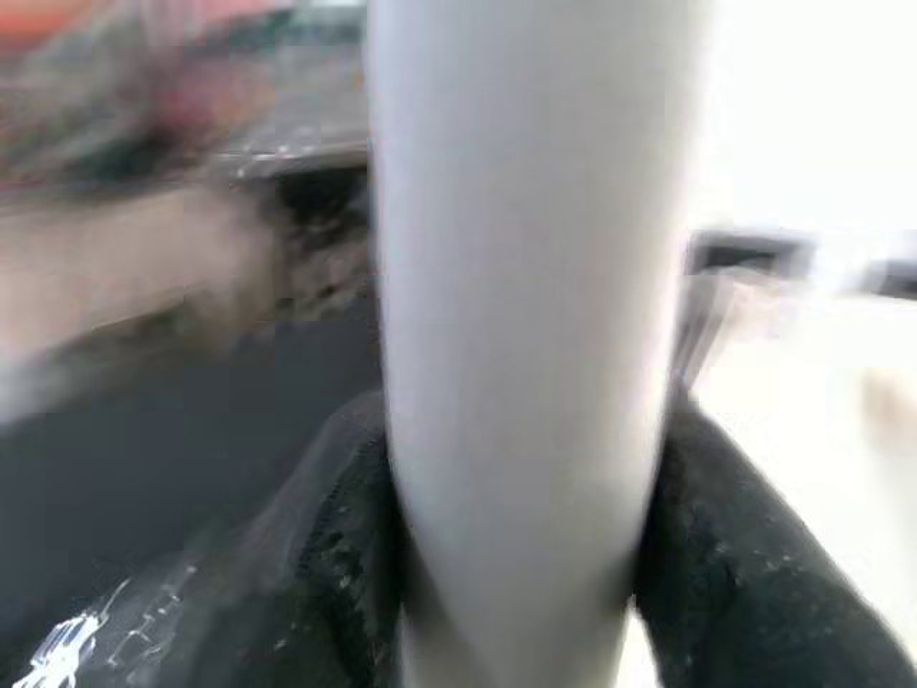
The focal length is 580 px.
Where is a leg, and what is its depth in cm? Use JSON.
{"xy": [523, 330], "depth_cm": 5.5}
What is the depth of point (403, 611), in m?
0.074
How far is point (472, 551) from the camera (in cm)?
6.4
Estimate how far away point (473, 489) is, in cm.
6.1
